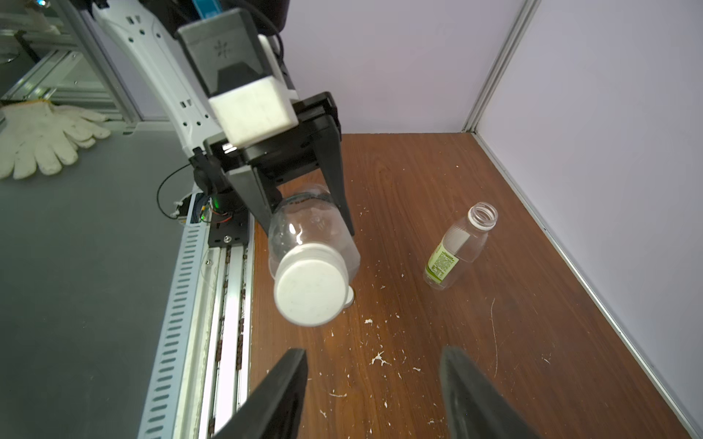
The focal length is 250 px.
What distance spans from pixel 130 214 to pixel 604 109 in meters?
0.986

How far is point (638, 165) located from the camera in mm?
458

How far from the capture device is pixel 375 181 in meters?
0.681

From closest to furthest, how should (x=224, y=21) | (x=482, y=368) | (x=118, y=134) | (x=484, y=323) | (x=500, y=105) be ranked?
(x=224, y=21) < (x=482, y=368) < (x=484, y=323) < (x=118, y=134) < (x=500, y=105)

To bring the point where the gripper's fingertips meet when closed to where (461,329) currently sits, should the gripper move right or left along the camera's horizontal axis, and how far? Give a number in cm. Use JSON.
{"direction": "right", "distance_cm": 18.6}

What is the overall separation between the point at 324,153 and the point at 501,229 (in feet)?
1.985

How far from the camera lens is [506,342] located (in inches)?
18.45

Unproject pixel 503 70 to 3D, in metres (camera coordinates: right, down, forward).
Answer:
(0.418, -0.421, 0.736)

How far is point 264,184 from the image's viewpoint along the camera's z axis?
0.641ft

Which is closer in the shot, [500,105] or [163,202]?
[163,202]

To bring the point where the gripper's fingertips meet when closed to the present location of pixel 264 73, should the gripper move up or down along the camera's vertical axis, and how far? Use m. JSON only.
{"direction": "up", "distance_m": 0.114}

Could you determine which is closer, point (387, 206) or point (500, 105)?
point (387, 206)

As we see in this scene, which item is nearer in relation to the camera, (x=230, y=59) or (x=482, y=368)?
(x=230, y=59)

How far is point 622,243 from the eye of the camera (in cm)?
49.1

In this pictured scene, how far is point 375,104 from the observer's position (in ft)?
2.436

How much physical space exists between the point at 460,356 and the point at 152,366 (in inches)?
18.54

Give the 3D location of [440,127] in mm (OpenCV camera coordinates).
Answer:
(271, -308, 869)

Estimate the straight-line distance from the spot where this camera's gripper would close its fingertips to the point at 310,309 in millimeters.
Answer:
50

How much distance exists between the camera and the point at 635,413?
0.429m

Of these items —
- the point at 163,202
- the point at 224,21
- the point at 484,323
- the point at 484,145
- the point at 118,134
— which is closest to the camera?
the point at 224,21

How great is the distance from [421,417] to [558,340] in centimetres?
32.4

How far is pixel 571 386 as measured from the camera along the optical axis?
0.440 m

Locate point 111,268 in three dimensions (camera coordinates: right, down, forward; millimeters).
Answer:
(-445, 79, 432)

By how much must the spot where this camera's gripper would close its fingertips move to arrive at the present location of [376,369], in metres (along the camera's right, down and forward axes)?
(0.021, 0.178, 0.310)

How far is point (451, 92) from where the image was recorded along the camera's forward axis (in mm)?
781

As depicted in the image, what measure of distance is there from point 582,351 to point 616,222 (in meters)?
0.250
